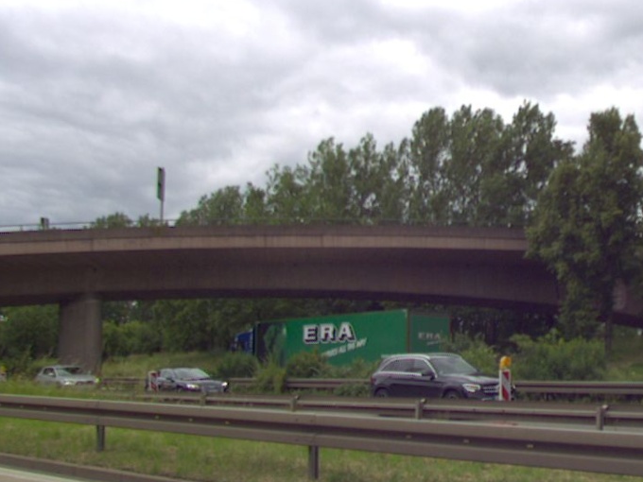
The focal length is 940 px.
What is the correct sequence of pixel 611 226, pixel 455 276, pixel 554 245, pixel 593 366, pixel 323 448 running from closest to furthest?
1. pixel 323 448
2. pixel 593 366
3. pixel 611 226
4. pixel 554 245
5. pixel 455 276

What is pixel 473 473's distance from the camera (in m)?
9.19

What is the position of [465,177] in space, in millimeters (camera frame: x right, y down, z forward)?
(11421, -4834, 73775)

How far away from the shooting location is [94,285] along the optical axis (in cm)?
5614

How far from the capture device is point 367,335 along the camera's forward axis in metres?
44.4

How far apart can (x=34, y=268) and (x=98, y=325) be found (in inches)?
180

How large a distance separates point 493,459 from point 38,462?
22.5 ft

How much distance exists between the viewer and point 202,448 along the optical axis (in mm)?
11981

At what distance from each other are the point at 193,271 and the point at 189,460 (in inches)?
1776

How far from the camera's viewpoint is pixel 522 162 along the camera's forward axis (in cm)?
7166

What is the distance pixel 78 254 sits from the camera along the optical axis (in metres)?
52.3

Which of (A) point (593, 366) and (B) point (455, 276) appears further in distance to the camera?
(B) point (455, 276)

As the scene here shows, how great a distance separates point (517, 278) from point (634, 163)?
13112 mm

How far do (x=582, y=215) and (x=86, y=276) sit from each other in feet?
92.5

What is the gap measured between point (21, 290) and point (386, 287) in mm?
20888

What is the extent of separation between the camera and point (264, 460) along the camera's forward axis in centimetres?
1039

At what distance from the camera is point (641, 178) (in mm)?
47412

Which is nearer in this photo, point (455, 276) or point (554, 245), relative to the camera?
point (554, 245)

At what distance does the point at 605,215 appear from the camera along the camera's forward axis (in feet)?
154

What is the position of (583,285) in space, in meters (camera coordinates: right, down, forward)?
(13.87, 2.25, 48.55)

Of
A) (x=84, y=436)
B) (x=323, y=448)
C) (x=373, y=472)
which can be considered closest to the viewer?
(x=323, y=448)

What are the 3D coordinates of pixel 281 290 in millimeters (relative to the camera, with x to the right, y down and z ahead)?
(-2171, 2816, 55473)

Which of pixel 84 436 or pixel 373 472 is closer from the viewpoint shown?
pixel 373 472
